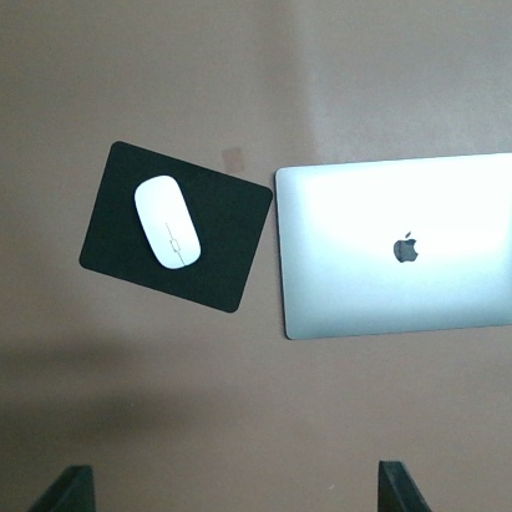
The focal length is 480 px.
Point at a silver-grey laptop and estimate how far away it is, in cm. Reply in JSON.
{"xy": [396, 247], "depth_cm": 59.2}
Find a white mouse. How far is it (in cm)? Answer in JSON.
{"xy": [170, 229], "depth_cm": 57.5}
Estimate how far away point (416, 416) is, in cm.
62.1
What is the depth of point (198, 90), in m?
0.582
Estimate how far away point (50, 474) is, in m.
0.632
